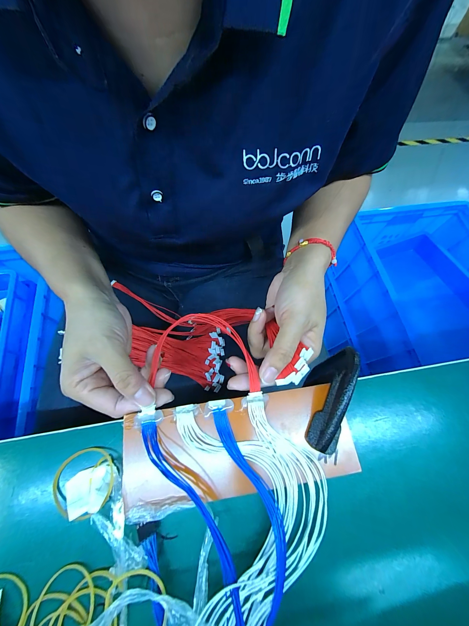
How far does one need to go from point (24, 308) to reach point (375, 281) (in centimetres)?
96.6

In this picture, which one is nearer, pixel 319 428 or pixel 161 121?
pixel 161 121

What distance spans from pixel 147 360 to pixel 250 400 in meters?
0.109

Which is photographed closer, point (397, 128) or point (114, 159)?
point (114, 159)

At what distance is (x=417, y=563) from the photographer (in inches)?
10.90

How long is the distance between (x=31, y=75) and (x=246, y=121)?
15.0 cm

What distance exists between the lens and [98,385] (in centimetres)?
20.3

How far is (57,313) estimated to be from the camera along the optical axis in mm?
594

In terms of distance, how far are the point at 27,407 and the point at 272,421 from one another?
543mm

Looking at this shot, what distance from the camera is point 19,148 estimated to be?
19.6cm

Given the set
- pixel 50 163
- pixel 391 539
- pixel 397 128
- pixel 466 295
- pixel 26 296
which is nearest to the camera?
pixel 50 163

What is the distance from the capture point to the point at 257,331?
0.239m

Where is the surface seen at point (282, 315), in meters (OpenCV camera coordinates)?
(0.045, 0.002, 0.216)

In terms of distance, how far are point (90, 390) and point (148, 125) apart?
0.712 ft

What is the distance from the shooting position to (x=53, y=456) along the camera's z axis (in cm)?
19.6

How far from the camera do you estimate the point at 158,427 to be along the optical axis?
0.196 metres

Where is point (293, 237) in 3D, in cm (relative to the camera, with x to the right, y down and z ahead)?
(7.8, -10.1, 30.7)

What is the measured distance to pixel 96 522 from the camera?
174 millimetres

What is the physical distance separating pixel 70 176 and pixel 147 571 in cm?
32.3

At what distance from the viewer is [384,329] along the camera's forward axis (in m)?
0.650

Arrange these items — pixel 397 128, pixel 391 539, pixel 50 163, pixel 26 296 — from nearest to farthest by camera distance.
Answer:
pixel 50 163 < pixel 397 128 < pixel 391 539 < pixel 26 296

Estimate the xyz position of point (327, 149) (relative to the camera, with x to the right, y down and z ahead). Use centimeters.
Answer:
(8.6, -15.2, 21.4)

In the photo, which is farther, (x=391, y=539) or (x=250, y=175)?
(x=391, y=539)
